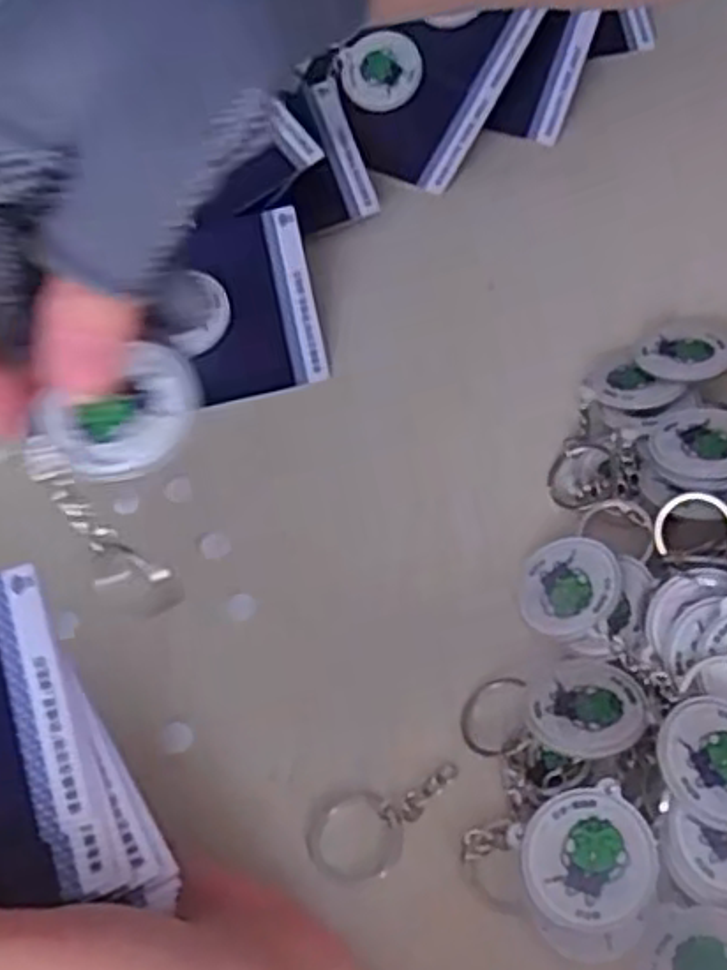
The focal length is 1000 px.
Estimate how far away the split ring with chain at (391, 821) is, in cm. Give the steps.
Edges: (309, 819), (457, 776)
Physical size ≈ 4.2 cm
Apparent size = sqrt((457 - 309)^2 + (819 - 776)^2) = 154 px
Distance = focal length * physical size / apparent size = 1000 * 4.2 / 154 = 27.3 cm
